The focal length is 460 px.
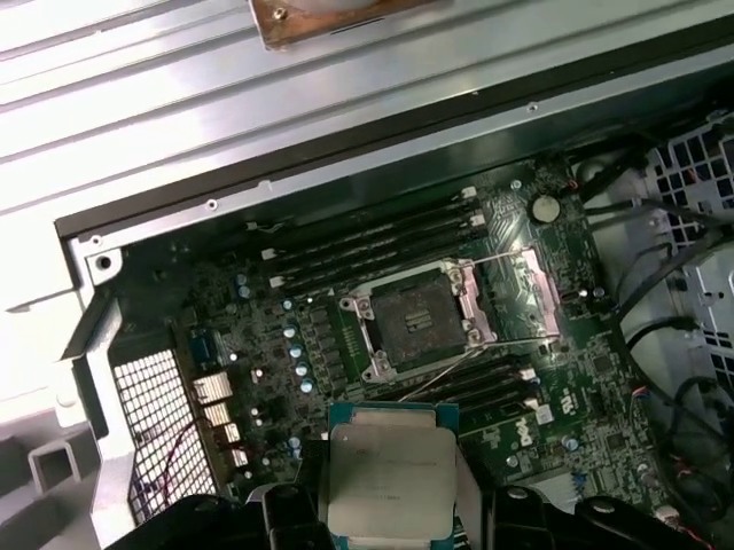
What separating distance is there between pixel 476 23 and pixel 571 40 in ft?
0.25

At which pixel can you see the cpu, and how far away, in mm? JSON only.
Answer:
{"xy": [388, 477], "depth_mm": 152}

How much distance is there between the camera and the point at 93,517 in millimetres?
182

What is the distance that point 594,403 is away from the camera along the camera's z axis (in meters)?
0.34

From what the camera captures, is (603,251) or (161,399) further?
(603,251)

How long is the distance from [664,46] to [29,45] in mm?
435

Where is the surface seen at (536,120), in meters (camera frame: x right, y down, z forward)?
(0.072, -0.067, 0.190)

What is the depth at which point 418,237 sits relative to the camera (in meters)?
0.33

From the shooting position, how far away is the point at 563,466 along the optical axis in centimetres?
33.5

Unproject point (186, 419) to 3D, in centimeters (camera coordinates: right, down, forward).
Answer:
(-11.3, 8.9, 28.6)

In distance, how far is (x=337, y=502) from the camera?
0.15 meters

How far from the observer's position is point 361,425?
15.4 cm

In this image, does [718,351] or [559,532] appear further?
[718,351]

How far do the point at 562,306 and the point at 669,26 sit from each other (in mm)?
242

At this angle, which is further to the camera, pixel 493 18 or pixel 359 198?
pixel 493 18

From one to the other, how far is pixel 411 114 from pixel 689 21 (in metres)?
0.33

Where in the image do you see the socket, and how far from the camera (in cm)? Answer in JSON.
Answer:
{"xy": [415, 316], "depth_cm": 33.4}

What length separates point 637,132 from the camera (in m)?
0.33

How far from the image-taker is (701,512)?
33.1cm
